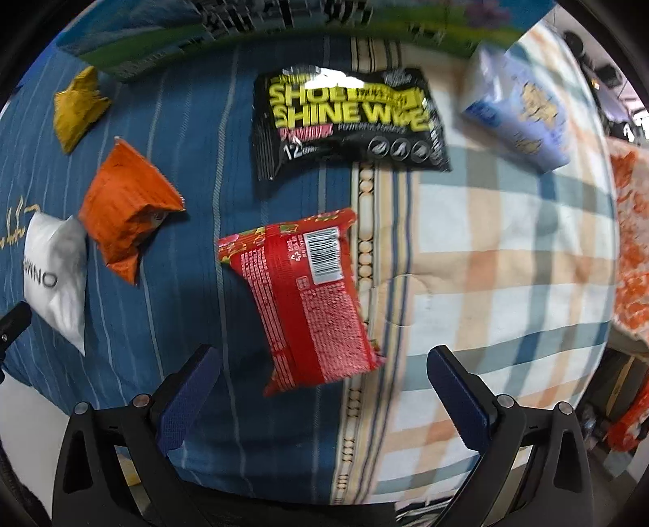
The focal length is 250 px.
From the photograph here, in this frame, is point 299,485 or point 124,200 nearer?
point 124,200

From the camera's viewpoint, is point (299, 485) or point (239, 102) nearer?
point (239, 102)

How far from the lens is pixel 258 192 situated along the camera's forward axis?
0.14 m

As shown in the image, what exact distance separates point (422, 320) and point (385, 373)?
44 millimetres

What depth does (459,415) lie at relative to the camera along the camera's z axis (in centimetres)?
7.6

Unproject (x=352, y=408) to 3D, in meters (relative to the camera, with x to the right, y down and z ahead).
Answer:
(0.021, 0.099, 0.163)

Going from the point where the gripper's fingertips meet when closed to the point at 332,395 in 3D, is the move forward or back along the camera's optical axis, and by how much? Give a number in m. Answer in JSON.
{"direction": "forward", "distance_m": 0.032}

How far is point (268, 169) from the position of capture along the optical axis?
5.16 inches

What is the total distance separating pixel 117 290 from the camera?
0.494 ft

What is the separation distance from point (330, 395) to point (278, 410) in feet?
0.13

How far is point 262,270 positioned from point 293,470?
7.18 inches

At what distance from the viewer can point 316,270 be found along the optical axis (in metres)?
0.13

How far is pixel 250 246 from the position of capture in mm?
136

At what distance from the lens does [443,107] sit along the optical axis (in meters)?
0.13

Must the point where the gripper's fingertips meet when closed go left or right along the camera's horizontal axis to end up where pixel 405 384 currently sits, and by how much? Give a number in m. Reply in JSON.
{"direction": "right", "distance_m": 0.058}

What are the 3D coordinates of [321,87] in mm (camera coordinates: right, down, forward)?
(-1, -112, 122)

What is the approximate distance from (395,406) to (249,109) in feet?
0.76

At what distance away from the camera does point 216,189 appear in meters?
0.14

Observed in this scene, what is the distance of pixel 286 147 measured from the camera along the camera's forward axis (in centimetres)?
12.7

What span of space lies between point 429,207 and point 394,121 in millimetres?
58

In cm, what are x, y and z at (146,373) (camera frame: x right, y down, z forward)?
(-15.0, 8.6, 16.1)

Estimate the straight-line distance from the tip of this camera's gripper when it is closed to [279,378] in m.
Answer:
0.04

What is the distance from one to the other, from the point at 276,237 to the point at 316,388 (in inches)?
4.12

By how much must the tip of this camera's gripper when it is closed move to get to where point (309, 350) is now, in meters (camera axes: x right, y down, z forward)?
(-0.009, 0.008, 0.009)
